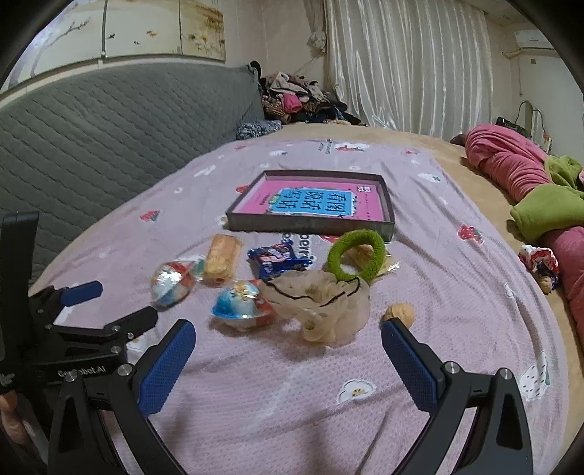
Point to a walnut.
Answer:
[400, 314]

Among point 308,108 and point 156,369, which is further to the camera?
point 308,108

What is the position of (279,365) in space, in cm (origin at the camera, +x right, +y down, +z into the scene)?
(-1.0, 10.3, 19.1)

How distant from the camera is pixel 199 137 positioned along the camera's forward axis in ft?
3.151

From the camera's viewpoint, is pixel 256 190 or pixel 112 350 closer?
pixel 112 350

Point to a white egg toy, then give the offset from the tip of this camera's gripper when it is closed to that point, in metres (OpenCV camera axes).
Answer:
[173,283], offset (-0.145, -0.002, 0.121)

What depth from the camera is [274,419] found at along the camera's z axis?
0.498ft

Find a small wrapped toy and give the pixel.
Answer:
(540, 261)

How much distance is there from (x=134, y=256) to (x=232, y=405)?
33.4 centimetres

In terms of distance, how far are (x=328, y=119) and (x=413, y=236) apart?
1833 mm

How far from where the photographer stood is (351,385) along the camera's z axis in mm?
172

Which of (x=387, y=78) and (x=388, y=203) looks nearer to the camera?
(x=388, y=203)

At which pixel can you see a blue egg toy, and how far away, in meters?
[241,305], 0.210 meters

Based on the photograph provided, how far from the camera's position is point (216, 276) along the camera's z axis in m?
0.285

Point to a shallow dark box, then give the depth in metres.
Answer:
(389, 205), 0.398 metres

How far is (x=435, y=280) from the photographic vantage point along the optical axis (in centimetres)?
25.9

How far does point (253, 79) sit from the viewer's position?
143.3 centimetres

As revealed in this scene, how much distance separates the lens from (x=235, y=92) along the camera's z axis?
1.205 m

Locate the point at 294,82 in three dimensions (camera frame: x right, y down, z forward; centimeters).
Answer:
(4.5, -168.0, 169.9)

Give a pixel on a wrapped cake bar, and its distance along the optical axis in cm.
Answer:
(222,258), 30.1 cm

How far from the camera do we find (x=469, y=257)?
11.24 inches

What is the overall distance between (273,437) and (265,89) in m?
2.261

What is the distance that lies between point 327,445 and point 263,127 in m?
1.523
